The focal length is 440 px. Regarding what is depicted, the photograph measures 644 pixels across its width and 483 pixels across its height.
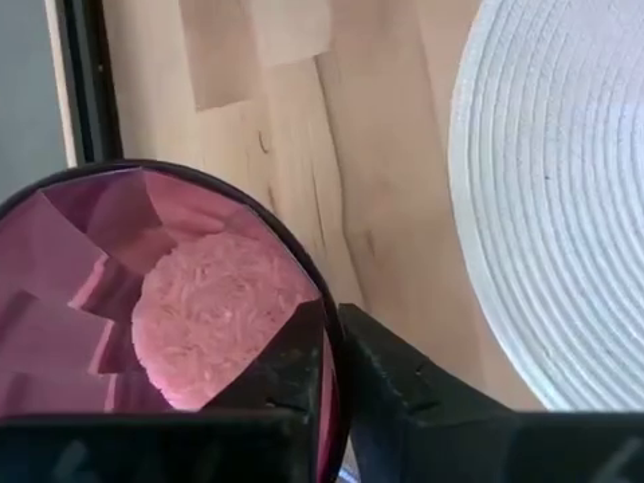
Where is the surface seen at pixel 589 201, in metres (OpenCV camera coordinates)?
(0.124, -0.018, 0.211)

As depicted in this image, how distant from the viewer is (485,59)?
221 mm

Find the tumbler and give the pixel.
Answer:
(112, 309)

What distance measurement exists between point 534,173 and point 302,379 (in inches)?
7.47

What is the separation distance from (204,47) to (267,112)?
5.8 cm

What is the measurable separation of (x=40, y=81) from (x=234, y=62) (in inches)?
55.34

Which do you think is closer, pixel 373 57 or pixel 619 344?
pixel 619 344

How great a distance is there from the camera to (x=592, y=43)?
8.36 inches

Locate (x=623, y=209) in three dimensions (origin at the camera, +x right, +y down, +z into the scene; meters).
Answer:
(0.138, -0.015, 0.209)

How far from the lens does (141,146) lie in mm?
261

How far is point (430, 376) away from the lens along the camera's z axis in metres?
0.070

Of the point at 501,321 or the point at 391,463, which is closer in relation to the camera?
the point at 391,463

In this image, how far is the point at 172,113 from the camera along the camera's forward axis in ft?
0.844

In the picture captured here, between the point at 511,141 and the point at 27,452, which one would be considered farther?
the point at 511,141

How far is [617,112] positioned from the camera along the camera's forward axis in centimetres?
21.0

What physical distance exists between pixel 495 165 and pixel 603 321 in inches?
3.44

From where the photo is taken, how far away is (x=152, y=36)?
261mm

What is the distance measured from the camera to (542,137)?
21.5cm
